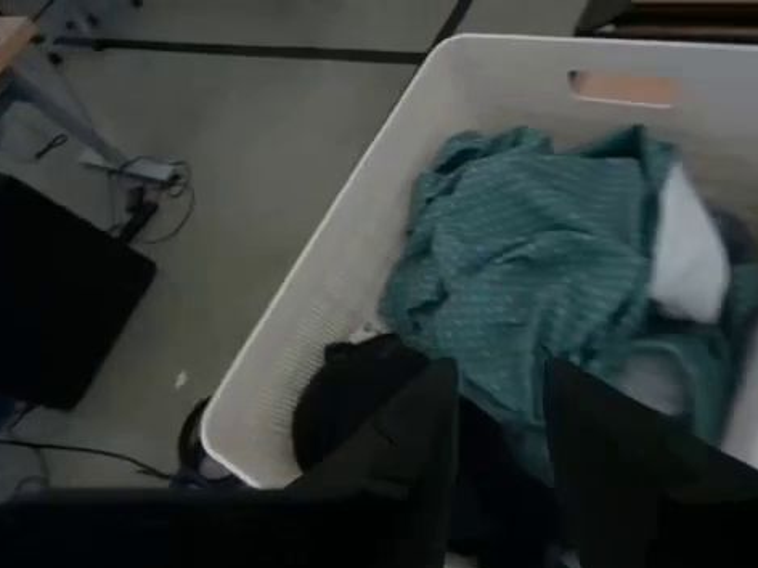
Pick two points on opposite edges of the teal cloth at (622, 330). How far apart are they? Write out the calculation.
Actual size: about 29.4 cm
Endpoints: (443, 148), (720, 431)
Size in pixels = sqrt((720 - 443)^2 + (431 - 148)^2) = 396 px
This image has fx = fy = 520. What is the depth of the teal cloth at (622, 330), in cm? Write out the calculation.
Depth = focal length * actual size / size in pixels = 520 * 29.4 / 396 = 38.6 cm
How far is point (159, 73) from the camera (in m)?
2.805
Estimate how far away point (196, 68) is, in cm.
268.7
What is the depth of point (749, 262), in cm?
38.4
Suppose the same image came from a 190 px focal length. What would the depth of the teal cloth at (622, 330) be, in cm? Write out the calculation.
Depth = focal length * actual size / size in pixels = 190 * 29.4 / 396 = 14.1 cm
